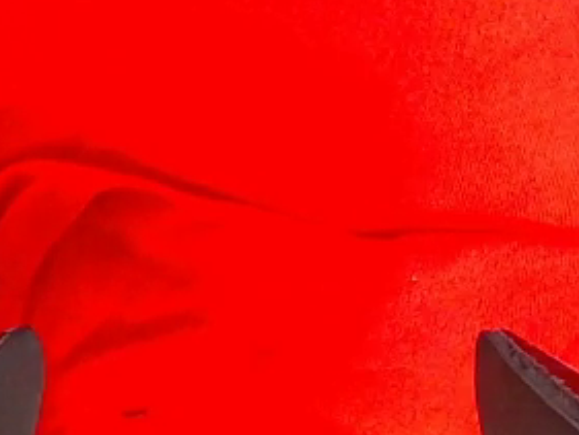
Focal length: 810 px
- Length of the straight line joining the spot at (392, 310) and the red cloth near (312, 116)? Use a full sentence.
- The actual distance between the spot at (392, 310) and the red cloth near (312, 116) is close to 57 mm.
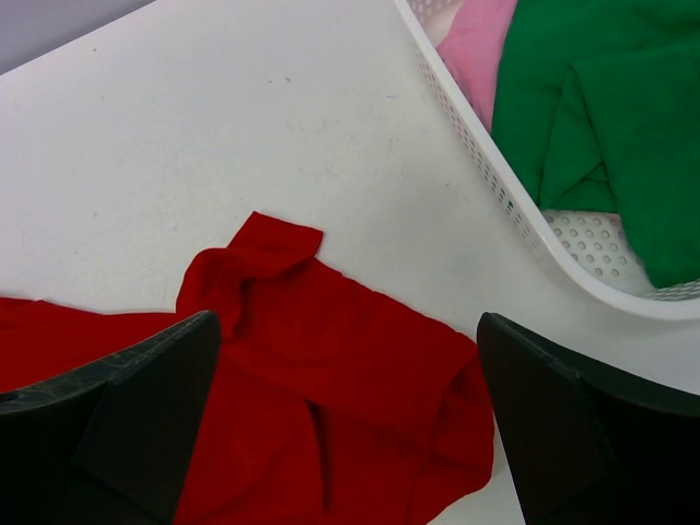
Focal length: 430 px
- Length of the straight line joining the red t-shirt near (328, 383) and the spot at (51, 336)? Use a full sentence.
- The actual distance between the red t-shirt near (328, 383) and the spot at (51, 336) is close to 249 mm.
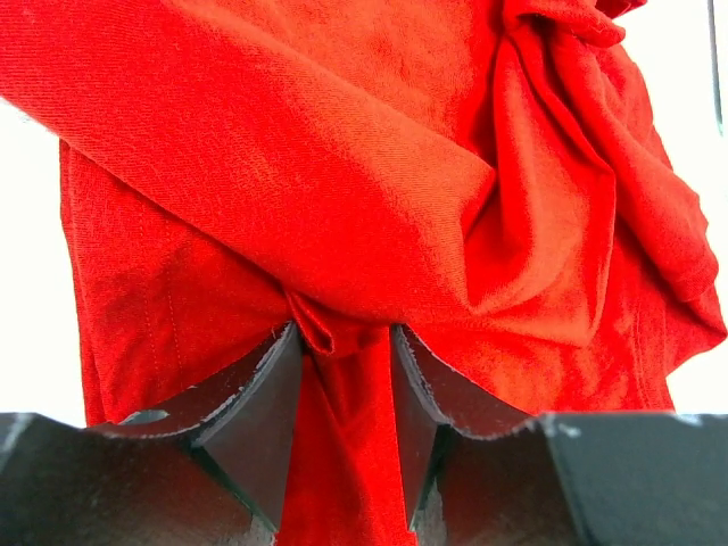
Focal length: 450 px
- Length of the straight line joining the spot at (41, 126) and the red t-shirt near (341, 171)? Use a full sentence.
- The actual distance between the spot at (41, 126) and the red t-shirt near (341, 171) is close to 81 mm.
